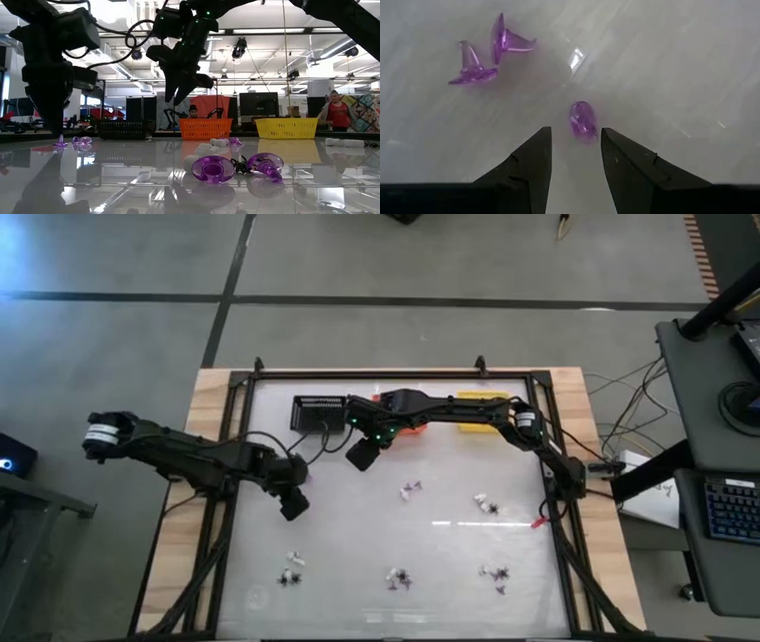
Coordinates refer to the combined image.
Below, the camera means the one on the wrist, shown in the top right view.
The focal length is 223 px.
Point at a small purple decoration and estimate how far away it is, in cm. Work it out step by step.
Pixel: (582, 119)
Edges: (578, 102), (587, 142)
Apparent size = √((587 − 578)² + (142 − 102)²) = 41 px
Physical size ≈ 2.4 cm
Depth = focal length × physical size / apparent size = 223 × 2.4 / 41 = 13.1 cm
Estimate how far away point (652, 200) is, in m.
0.060
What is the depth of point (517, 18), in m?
0.114
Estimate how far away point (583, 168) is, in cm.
13.2
